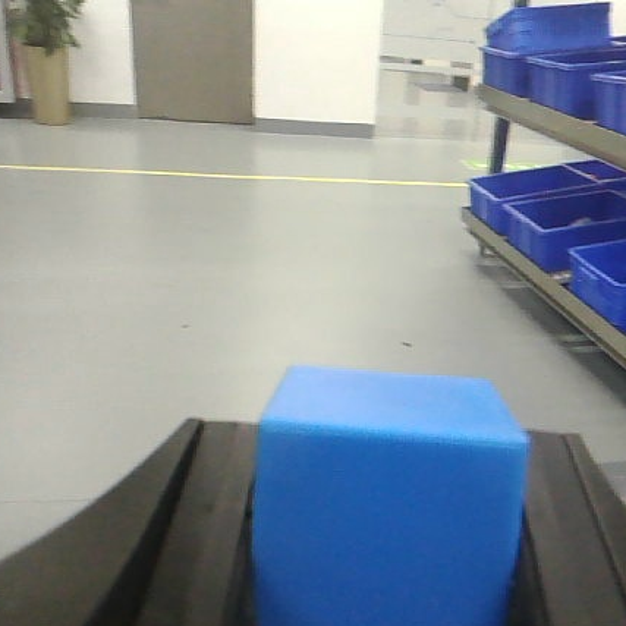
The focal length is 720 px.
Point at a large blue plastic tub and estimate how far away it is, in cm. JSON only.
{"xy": [557, 28], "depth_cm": 260.5}
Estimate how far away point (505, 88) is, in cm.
267.1
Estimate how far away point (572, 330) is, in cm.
255.4
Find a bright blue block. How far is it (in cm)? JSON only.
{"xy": [390, 475], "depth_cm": 9.2}
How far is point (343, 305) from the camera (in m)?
2.601
